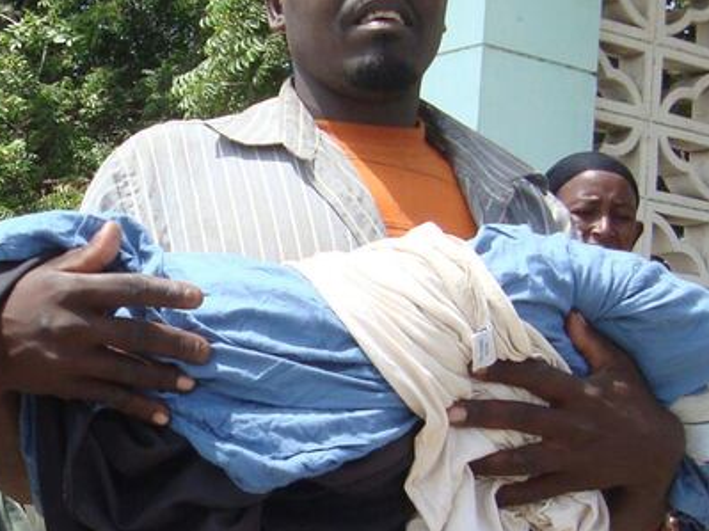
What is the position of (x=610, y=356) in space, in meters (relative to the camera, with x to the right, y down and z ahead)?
(0.29, 0.10, 1.70)

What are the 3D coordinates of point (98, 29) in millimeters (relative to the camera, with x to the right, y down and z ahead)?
(-1889, -1744, 11162)

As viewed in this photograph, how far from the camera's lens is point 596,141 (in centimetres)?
544

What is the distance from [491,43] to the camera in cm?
483

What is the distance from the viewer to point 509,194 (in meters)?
2.03

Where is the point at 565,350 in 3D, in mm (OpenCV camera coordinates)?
(236, 95, 1688)

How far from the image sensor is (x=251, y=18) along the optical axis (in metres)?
8.03

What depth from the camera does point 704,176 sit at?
5.65m

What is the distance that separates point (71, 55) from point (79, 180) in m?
1.33

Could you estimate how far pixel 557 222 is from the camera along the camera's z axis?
83.1 inches

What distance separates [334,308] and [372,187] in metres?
0.42

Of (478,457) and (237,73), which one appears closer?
(478,457)

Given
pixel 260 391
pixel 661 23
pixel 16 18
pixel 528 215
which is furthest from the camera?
pixel 16 18

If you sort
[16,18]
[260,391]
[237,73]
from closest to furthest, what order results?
[260,391], [237,73], [16,18]

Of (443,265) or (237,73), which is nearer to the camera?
(443,265)

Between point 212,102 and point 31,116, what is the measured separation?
2579 mm

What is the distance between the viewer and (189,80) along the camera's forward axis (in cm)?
836

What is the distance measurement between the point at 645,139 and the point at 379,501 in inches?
159

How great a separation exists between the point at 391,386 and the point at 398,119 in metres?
0.61

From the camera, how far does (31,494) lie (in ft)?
5.51

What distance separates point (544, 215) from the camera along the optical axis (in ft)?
6.82

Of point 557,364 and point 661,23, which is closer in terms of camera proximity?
point 557,364

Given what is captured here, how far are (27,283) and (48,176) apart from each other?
362 inches
